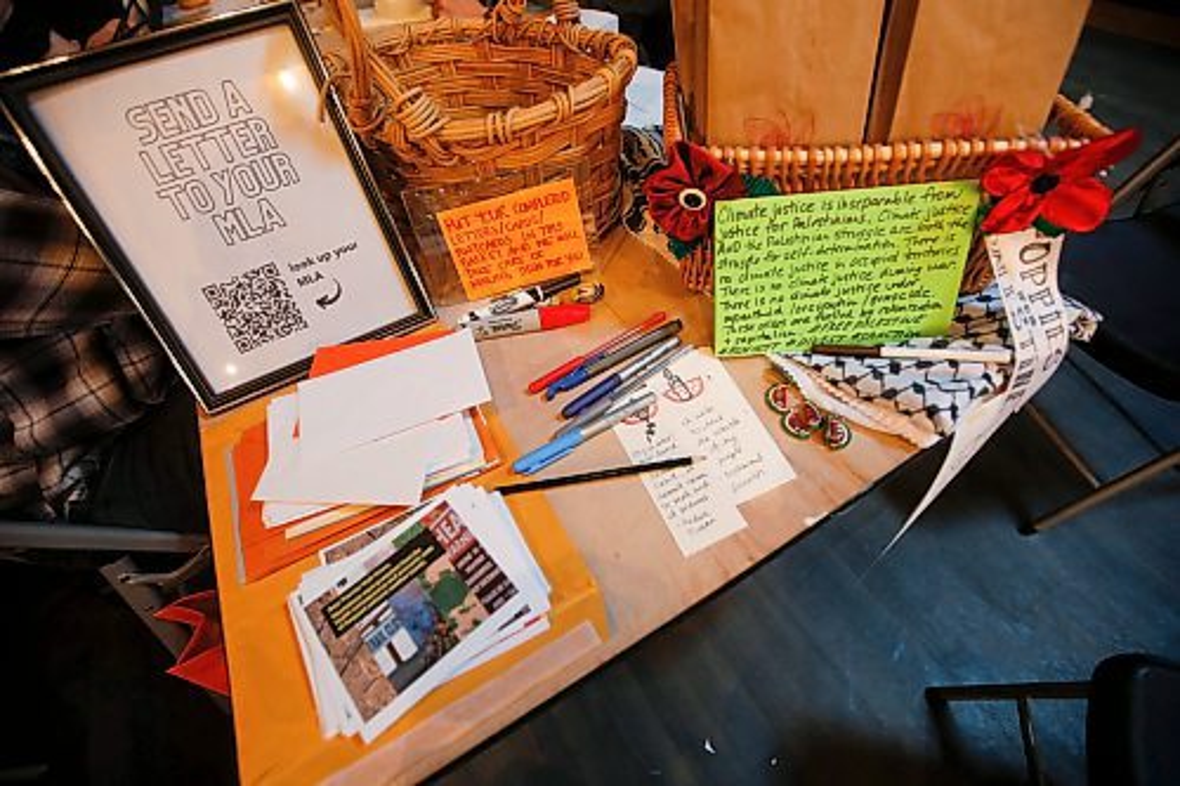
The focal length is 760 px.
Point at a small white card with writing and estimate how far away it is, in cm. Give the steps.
Position in the image: (709, 437)
Edge pixels: (685, 357), (720, 536)
Span in the image = sqrt((720 - 685)^2 + (536 - 357)^2) = 182 px
Real span: about 13.4 cm
Depth = focal length * real span / span in the image = 760 * 13.4 / 182 = 56.0 cm
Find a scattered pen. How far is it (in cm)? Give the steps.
Position in the image: (919, 352)
Edge pixels: (813, 348), (1011, 357)
Span in the image = sqrt((1011 - 813)^2 + (357 - 348)^2) = 198 px
Real span: about 14.6 cm
Depth = focal length * real span / span in the image = 760 * 14.6 / 198 = 56.0 cm
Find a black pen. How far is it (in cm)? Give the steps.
Position in the image: (598, 475)
Edge pixels: (494, 489), (692, 459)
Span in the image = sqrt((692 - 494)^2 + (489 - 459)^2) = 200 px
Real span: about 14.3 cm
Depth = focal length * real span / span in the image = 760 * 14.3 / 200 = 54.3 cm
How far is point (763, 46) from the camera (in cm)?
48.4
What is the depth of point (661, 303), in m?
0.658
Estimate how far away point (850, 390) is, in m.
0.573
